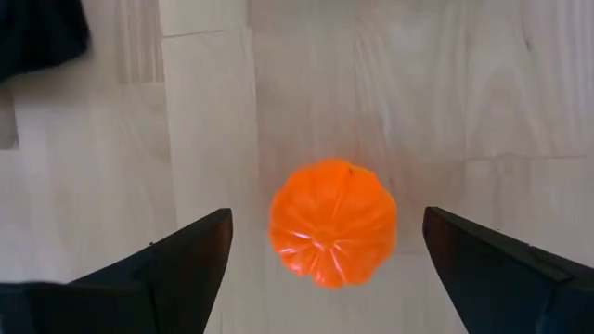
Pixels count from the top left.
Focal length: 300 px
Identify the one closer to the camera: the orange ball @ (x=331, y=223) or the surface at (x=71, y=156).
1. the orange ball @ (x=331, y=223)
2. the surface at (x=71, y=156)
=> 1.
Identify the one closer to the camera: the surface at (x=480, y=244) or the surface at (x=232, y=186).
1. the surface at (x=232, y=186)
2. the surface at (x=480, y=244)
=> 2.
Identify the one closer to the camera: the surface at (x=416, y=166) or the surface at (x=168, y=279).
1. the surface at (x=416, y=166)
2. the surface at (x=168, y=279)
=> 2.
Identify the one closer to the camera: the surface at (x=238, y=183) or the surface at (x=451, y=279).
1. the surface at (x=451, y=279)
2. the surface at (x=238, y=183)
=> 1.
